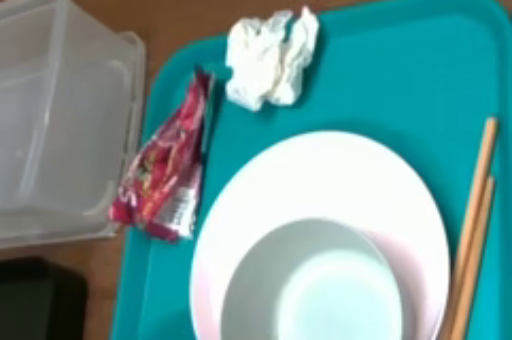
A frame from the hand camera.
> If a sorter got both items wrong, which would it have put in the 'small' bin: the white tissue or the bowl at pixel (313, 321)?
the bowl
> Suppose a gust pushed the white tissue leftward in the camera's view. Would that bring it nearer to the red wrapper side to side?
yes
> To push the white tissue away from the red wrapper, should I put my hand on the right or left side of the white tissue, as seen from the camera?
left
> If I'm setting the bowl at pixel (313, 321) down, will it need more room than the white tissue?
yes
